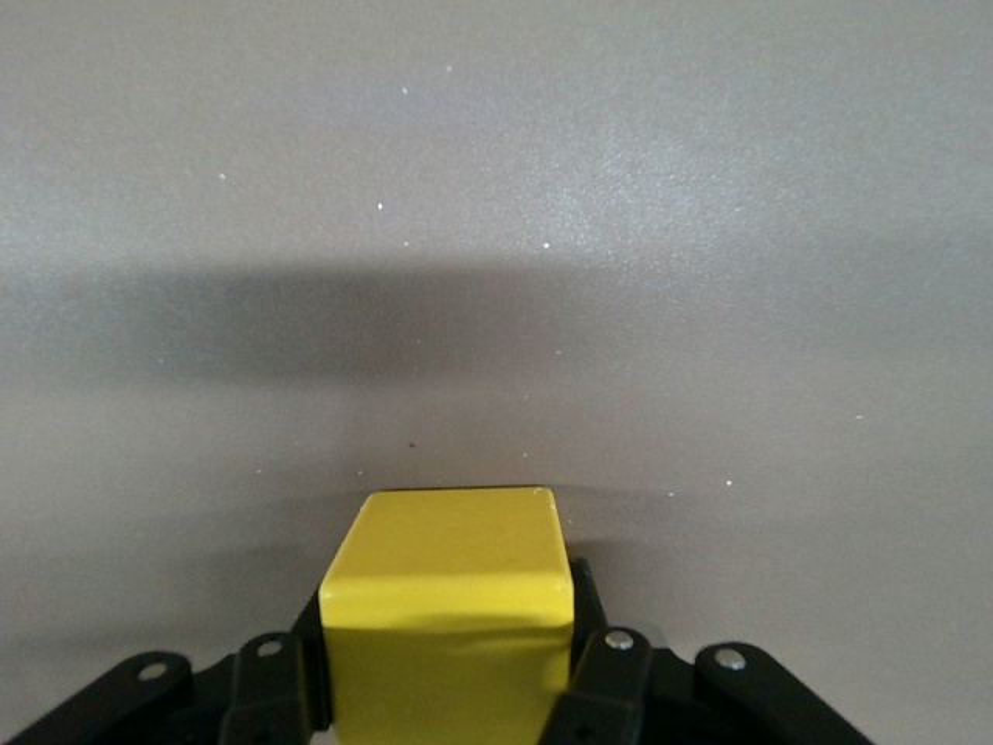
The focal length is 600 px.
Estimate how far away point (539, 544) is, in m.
0.131
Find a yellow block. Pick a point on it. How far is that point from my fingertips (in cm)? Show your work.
Where the fingertips would meet: at (460, 593), depth ~ 16.4 cm
Yellow block: at (446, 589), depth ~ 11.7 cm
Forward = object depth - fingertip depth = 11.7 - 16.4 = -4.7 cm
Right of the fingertips ~ 0.0 cm
Down from the fingertips ~ -1.8 cm
Distance = sqrt(forward**2 + right**2 + down**2) = sqrt((-4.7)**2 + 0.0**2 + (-1.8)**2) = 5.0 cm
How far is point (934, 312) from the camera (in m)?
0.154
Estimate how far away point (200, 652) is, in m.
0.170
